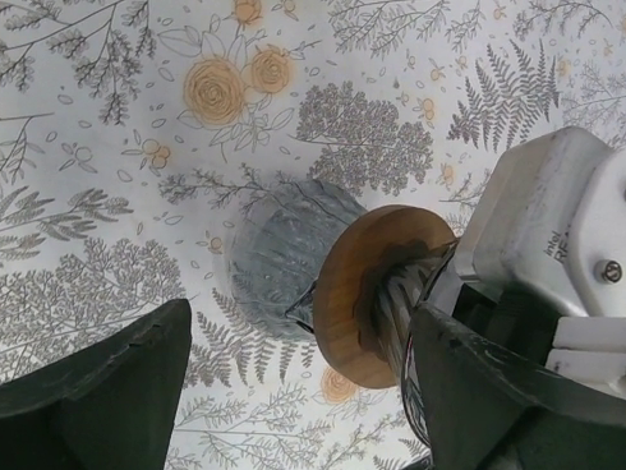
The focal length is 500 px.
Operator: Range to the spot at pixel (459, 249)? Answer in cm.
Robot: approximately 13.2cm
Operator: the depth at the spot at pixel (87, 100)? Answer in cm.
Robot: approximately 26.5cm
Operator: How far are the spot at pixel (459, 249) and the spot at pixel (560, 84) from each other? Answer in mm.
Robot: approximately 436mm
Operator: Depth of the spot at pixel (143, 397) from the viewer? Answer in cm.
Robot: approximately 10.4cm
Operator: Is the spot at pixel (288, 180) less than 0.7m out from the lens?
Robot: yes
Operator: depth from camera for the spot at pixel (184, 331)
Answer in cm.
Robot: approximately 14.0cm
